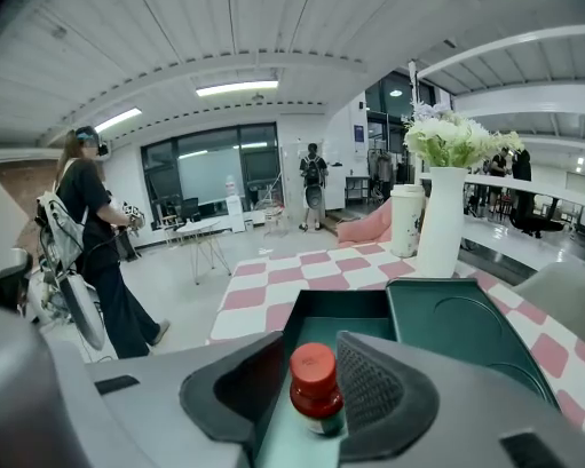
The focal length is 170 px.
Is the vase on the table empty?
No, it has flowers in it.
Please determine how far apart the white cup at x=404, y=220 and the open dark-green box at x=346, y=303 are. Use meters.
0.29
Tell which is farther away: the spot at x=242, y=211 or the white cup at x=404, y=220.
spot at x=242, y=211
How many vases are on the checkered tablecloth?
Just one.
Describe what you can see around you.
My gripper is around a small dark-red bottle with a red cap, over an open dark-green box on a table with a pink-and-white checkered cloth. A white cup and a white vase of pale flowers stand further back on the table. Beyond it is a bright room with large dark windows, ceiling lights and a few people, including one on the left wearing a headset and a backpack.
